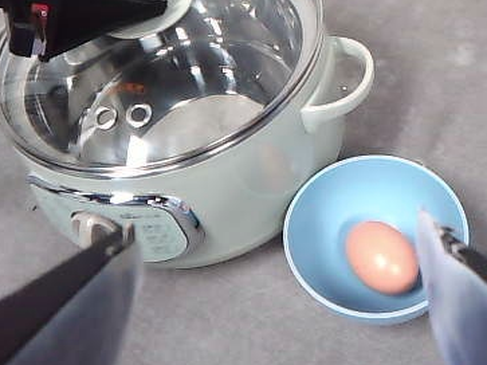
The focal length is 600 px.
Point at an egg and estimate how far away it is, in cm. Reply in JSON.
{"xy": [381, 255], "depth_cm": 40.1}
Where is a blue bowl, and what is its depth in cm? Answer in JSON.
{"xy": [362, 188], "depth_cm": 43.8}
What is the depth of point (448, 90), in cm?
52.4
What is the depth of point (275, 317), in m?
0.421
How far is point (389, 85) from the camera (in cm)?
54.0
